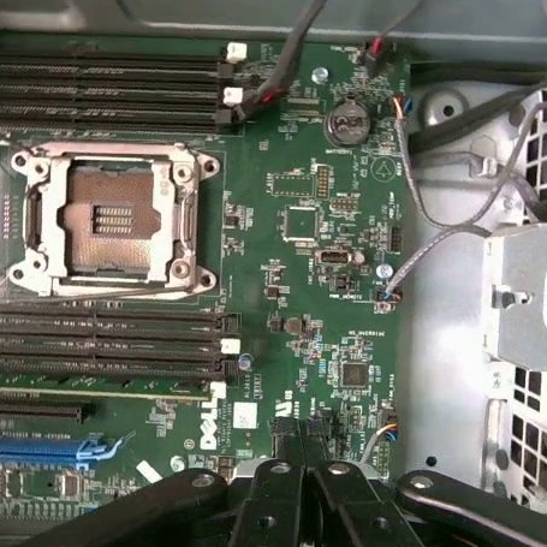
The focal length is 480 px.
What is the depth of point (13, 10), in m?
0.22
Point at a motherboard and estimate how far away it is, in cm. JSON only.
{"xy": [132, 281], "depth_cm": 23.4}
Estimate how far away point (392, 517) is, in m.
0.09
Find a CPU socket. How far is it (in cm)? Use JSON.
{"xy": [111, 208], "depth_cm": 23.3}
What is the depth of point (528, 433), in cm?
23.0
